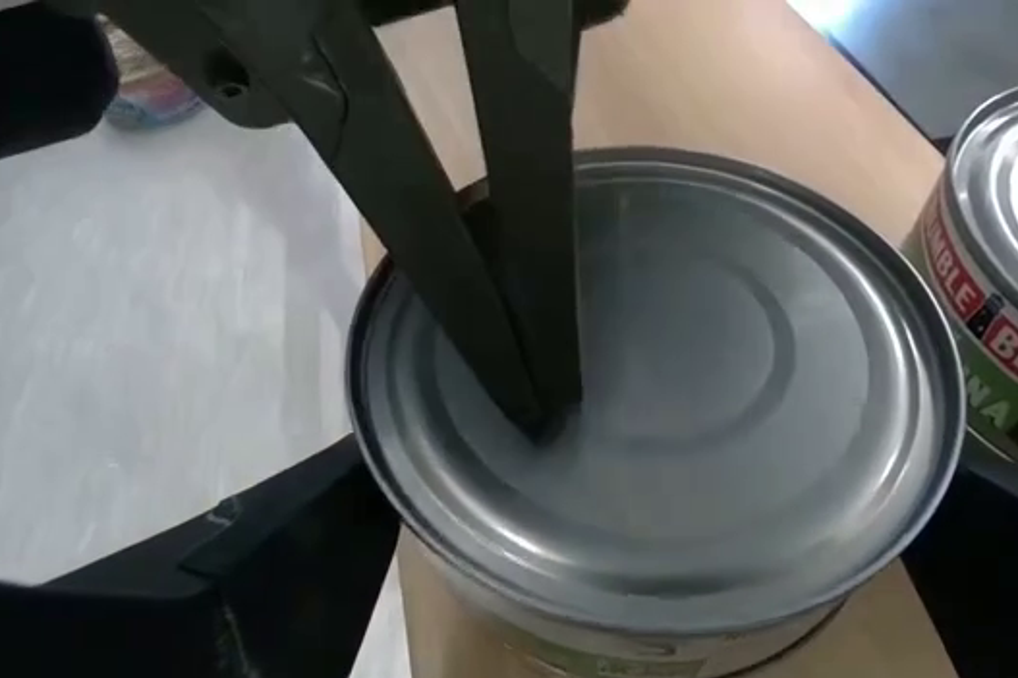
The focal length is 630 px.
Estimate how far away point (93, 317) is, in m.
0.371
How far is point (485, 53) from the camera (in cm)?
7.4
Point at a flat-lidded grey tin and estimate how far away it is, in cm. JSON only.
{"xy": [659, 541], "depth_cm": 7.7}
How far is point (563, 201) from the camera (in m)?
0.077
